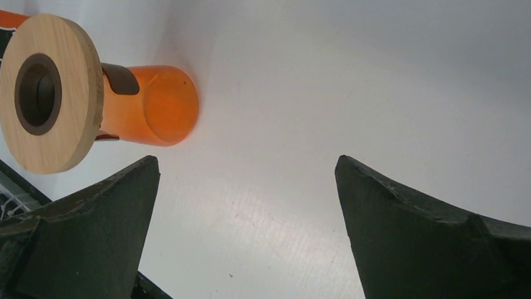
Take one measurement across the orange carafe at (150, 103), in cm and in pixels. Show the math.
Physical size ≈ 7.6 cm
Edge pixels: (147, 144), (153, 65)
Apparent size = sqrt((153 - 147)^2 + (144 - 65)^2) = 79 px
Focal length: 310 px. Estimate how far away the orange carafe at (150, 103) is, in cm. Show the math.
Depth = focal length * physical size / apparent size = 310 * 7.6 / 79 = 29.8 cm
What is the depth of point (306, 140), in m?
0.277
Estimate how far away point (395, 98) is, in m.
0.243
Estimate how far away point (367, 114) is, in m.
0.253
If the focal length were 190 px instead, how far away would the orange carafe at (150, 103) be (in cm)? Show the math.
Depth = focal length * physical size / apparent size = 190 * 7.6 / 79 = 18.3 cm
